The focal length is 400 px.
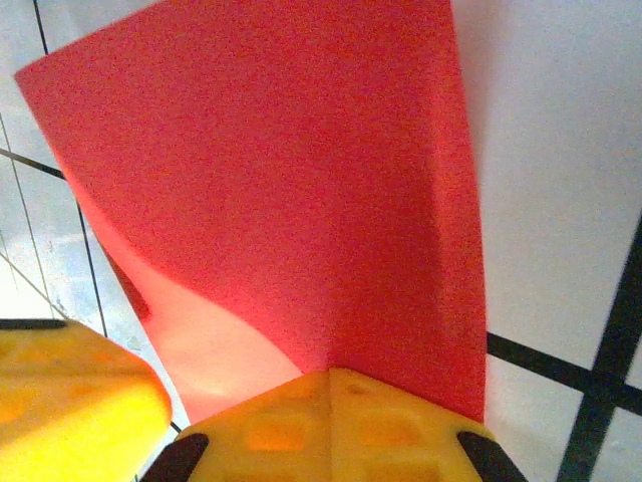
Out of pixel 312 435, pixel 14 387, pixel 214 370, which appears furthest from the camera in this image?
pixel 214 370

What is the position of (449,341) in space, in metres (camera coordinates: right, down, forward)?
(0.023, 0.017, 0.069)

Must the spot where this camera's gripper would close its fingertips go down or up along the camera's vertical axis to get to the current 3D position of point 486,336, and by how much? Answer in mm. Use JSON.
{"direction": "up", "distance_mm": 19}

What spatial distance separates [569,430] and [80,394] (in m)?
0.092

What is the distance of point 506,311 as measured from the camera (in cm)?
6.2

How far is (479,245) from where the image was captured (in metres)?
0.062

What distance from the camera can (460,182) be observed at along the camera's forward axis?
60 millimetres

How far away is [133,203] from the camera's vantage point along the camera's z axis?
0.135 meters

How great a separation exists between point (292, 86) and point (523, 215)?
0.149 feet

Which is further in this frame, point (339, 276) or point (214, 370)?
point (214, 370)

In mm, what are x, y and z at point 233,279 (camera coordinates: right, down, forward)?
(-23, 9, 106)

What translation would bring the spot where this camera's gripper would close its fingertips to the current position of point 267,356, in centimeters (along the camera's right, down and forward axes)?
(-1.6, -0.4, 1.4)

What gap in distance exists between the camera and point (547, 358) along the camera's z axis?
0.197ft

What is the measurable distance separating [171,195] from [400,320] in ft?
0.257

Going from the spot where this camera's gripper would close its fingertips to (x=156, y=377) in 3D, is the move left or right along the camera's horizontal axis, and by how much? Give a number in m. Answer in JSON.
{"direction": "left", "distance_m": 0.041}

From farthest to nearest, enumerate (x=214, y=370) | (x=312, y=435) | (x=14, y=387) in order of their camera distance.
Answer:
1. (x=214, y=370)
2. (x=14, y=387)
3. (x=312, y=435)

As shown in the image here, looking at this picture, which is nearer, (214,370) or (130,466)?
(130,466)

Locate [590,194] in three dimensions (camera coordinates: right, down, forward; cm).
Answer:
(3.5, -0.7, 5.1)

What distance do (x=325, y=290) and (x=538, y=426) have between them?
0.045 metres

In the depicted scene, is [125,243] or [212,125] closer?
[212,125]

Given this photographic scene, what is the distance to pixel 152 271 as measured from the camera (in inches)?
5.57

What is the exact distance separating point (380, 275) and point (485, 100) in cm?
3.4

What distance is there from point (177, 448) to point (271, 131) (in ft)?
0.193

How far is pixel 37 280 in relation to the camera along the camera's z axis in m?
0.279

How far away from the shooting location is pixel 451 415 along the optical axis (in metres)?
0.068

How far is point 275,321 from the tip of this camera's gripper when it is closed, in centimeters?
2.1

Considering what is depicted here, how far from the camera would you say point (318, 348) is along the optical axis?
0.092m
